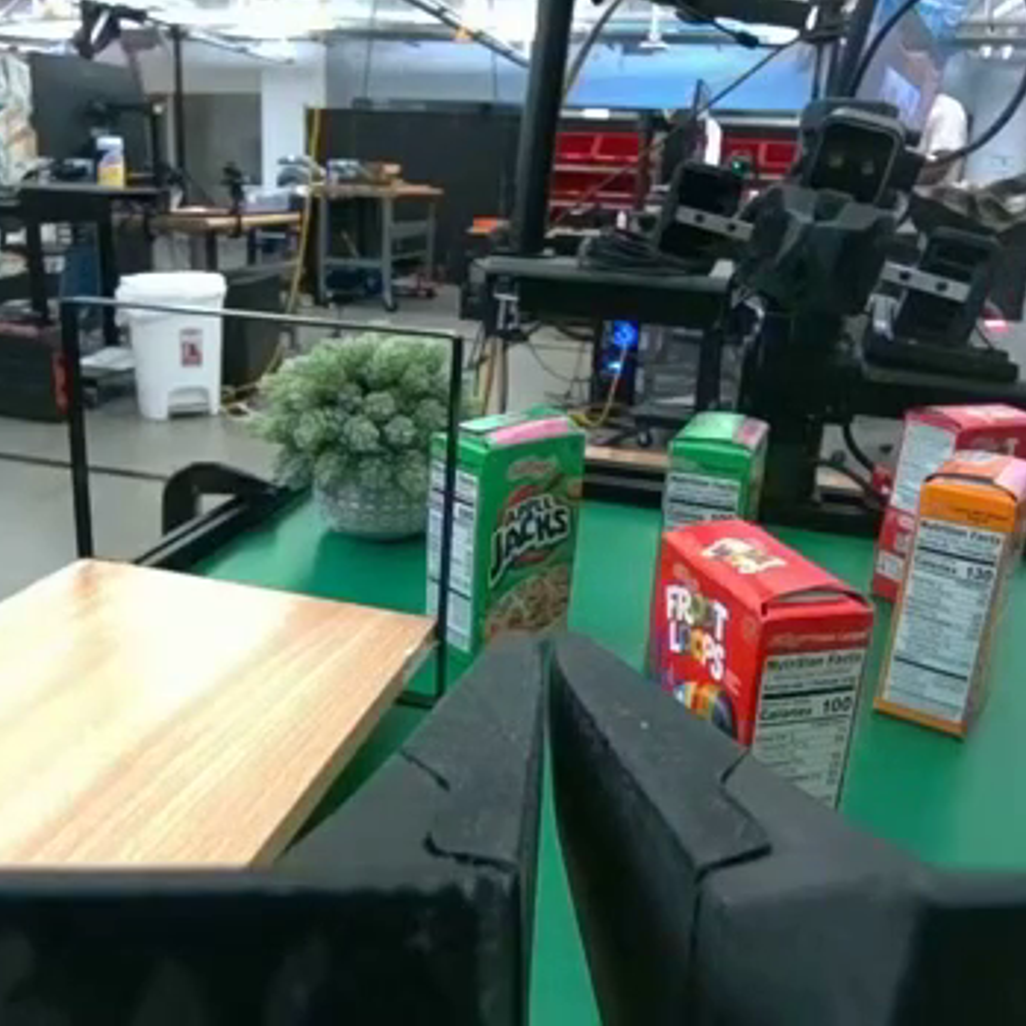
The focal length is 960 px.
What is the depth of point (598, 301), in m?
1.164
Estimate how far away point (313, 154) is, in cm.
511.3
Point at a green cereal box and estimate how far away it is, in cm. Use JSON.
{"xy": [715, 471], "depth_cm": 48.4}
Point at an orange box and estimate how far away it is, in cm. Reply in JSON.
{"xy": [983, 486], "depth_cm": 41.5}
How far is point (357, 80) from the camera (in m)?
5.225
